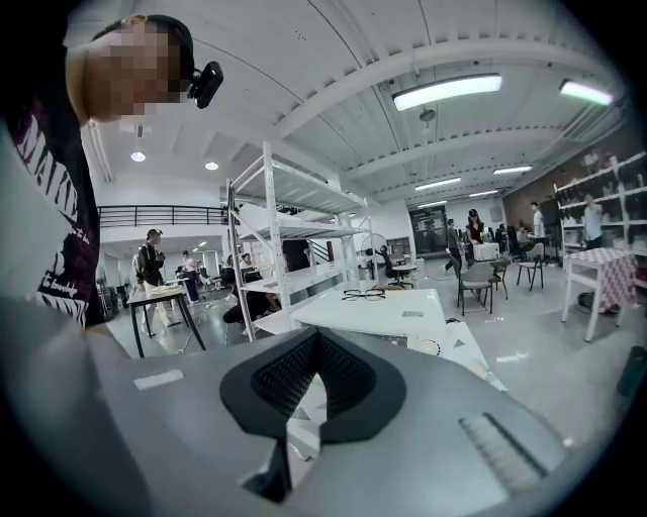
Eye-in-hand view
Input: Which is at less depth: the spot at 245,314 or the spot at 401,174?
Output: The spot at 245,314.
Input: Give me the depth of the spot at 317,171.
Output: Approximately 2.50 m.
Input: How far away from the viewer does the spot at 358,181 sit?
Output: Approximately 3.67 m.
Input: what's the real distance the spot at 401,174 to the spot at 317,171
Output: Approximately 2.36 m.
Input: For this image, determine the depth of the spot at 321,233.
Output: Approximately 1.81 m.
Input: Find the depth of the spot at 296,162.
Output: Approximately 2.14 m.
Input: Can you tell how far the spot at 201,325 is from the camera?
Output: Approximately 2.20 m.
